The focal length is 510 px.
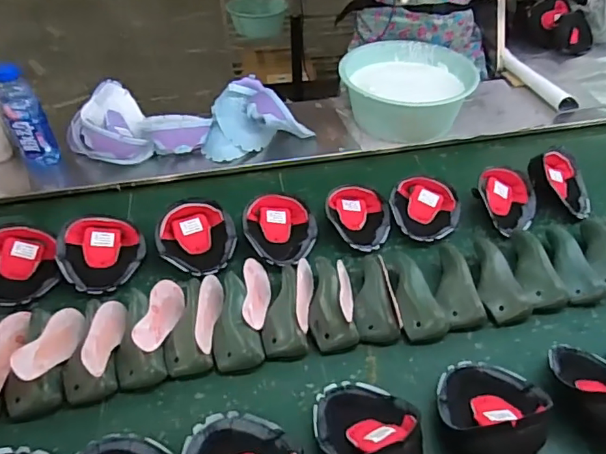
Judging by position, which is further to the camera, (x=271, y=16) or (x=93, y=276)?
(x=271, y=16)

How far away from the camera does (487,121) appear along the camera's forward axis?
125.2 cm

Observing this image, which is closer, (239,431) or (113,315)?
(239,431)

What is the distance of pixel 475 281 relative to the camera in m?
0.852

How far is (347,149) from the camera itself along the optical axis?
1151 millimetres

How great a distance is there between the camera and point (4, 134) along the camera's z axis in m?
1.127

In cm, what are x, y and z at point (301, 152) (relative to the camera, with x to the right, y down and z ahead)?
(-0.3, -17.1, 117.6)

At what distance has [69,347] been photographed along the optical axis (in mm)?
772

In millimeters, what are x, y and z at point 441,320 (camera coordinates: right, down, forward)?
(212, 144, 770)

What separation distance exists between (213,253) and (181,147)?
1.043 feet

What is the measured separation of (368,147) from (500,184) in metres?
0.307

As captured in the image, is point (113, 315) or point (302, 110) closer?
point (113, 315)

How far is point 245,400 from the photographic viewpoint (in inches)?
28.21

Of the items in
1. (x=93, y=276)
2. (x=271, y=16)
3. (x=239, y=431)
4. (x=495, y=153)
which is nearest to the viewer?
(x=239, y=431)

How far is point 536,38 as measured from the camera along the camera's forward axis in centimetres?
155.5

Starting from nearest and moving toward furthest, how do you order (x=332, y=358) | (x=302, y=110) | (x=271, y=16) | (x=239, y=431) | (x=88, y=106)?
(x=239, y=431) < (x=332, y=358) < (x=88, y=106) < (x=302, y=110) < (x=271, y=16)

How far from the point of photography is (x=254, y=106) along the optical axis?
3.551ft

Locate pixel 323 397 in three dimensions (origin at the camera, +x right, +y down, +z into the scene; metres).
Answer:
(0.028, 0.229, 0.684)

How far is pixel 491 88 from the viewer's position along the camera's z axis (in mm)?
1364

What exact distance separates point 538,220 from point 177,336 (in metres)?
0.726

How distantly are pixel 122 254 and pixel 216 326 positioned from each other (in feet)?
0.841

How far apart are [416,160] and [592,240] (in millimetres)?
397

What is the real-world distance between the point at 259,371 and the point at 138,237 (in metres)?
0.348
